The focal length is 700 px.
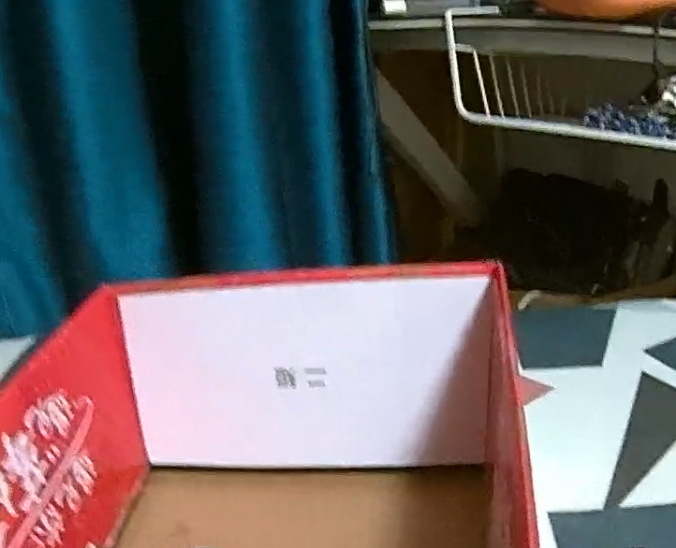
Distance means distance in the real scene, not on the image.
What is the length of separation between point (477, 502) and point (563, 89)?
0.478 m

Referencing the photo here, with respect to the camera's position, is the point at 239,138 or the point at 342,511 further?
the point at 239,138

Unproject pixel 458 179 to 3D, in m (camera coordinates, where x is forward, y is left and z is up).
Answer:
(1.027, -0.174, 0.143)

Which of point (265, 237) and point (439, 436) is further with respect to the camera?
point (265, 237)

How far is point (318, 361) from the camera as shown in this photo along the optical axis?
0.374 m

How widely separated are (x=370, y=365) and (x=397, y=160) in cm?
59.1

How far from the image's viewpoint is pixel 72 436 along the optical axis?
33.0 cm

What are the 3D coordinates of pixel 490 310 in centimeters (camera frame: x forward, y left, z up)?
(35.3, -7.7, -1.8)

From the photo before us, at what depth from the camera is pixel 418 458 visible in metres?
0.378

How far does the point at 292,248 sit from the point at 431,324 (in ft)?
1.262

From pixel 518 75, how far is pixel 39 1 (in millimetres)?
462

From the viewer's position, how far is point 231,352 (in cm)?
38.1

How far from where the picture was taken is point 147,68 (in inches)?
22.93

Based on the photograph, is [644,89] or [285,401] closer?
[285,401]

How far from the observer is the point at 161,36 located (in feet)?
1.910

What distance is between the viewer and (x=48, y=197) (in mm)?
602

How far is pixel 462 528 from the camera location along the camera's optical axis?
1.105 feet
